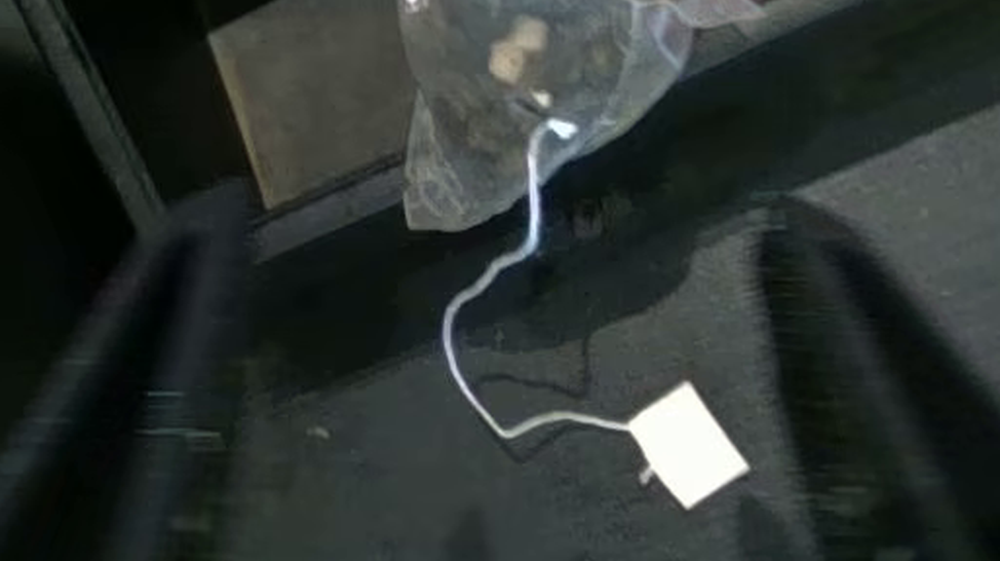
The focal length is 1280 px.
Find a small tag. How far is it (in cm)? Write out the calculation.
Pixel: (687, 448)
Edge pixels: (654, 404), (716, 489)
Apparent size = √((716 − 654)² + (489 − 404)²) = 105 px
True size ≈ 2.1 cm
Distance from the camera = focal length × true size / apparent size = 1280 × 2.1 / 105 = 25.6 cm
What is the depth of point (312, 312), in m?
0.274
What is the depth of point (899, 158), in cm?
24.7
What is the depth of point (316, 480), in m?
0.275
